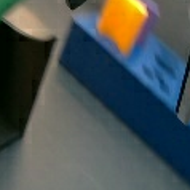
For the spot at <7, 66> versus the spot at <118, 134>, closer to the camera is the spot at <7, 66>.
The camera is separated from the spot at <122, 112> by thirty-two centimetres.
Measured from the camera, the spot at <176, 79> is thirty-nine centimetres away.
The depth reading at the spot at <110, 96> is thirty-two centimetres.
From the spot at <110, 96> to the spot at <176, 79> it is thirteen centimetres.
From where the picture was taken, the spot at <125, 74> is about thirty-one centimetres away.
